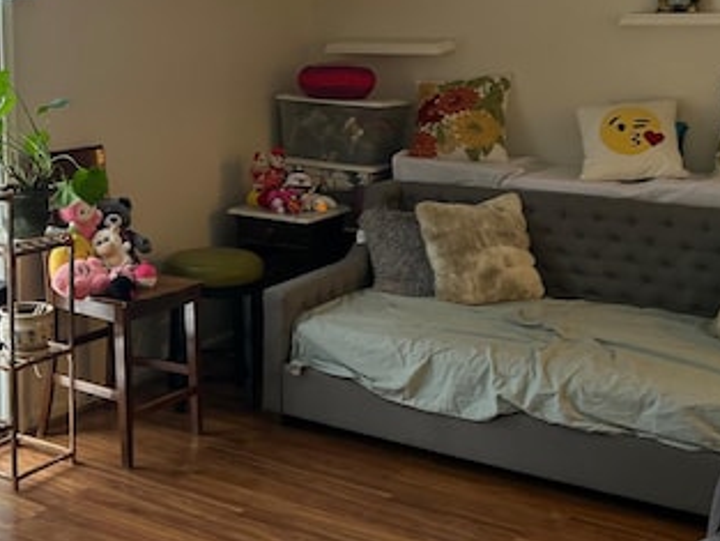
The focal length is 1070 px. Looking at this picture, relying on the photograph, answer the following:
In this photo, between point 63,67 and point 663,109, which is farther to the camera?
point 663,109

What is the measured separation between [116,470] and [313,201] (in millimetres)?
1703

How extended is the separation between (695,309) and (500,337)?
918mm

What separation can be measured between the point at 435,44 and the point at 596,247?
131 centimetres

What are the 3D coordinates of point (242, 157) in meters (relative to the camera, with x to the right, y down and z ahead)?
(-0.58, -0.55, 5.20)

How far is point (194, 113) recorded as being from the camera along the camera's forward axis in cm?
480

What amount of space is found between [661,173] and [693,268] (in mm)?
462

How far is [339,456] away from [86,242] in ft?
4.06

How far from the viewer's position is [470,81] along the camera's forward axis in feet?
16.8

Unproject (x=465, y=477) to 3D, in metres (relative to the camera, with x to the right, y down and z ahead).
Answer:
(0.37, 0.74, 3.95)

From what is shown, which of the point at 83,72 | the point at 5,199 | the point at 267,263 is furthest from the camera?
the point at 267,263

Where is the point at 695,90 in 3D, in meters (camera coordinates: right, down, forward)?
(1.43, -0.78, 4.82)

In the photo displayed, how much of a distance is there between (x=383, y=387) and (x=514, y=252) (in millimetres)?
899

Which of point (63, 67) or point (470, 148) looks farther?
point (470, 148)

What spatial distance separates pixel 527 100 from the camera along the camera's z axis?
5.16 m

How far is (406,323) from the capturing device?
4.12 metres

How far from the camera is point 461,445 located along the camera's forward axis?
3.94 m

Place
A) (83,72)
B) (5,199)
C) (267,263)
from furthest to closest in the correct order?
(267,263) > (83,72) > (5,199)

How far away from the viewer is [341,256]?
5.10 m

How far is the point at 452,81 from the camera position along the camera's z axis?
205 inches

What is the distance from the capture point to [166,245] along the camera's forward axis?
4.74 metres

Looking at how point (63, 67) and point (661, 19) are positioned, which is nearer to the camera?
point (63, 67)

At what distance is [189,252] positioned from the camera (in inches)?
184
